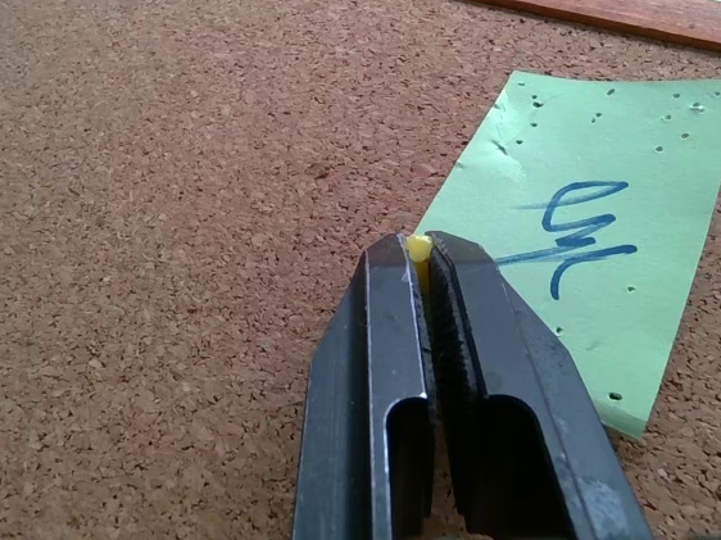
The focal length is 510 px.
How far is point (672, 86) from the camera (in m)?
0.127
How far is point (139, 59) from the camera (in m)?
0.157
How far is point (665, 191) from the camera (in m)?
0.109
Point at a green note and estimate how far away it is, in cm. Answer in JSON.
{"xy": [584, 181], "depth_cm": 11.4}
